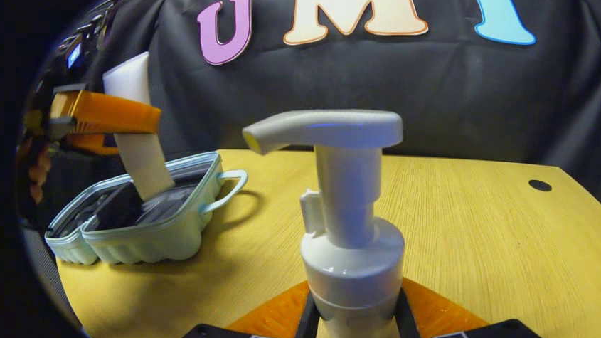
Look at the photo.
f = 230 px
The scene depth at the pump bottle seen at x=348, y=253 is 84 millimetres.
Of the surface at x=387, y=290 and the surface at x=336, y=71, the more distant from the viewpoint is the surface at x=336, y=71.
The camera's distance to the surface at x=351, y=259 comes out to 81 millimetres.
